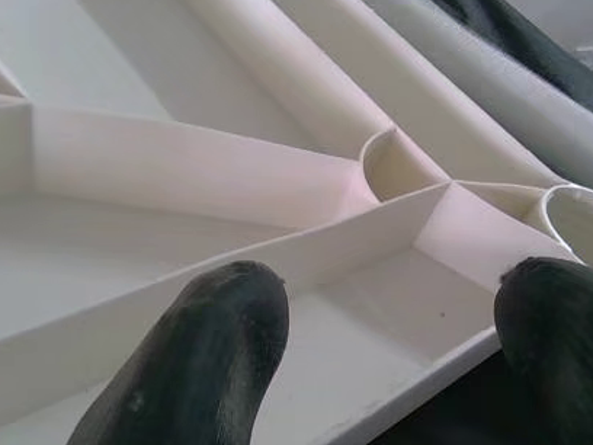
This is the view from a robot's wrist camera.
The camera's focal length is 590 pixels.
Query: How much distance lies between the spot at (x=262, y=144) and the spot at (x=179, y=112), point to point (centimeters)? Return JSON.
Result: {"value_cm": 5.2}
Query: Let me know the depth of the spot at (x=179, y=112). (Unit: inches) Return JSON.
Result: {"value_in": 9.6}
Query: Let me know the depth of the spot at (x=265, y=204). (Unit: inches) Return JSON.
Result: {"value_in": 8.6}
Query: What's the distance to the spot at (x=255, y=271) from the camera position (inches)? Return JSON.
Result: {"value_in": 3.7}
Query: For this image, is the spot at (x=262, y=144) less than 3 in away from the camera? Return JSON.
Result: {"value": false}
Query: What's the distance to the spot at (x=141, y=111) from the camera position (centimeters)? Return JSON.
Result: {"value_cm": 23.7}
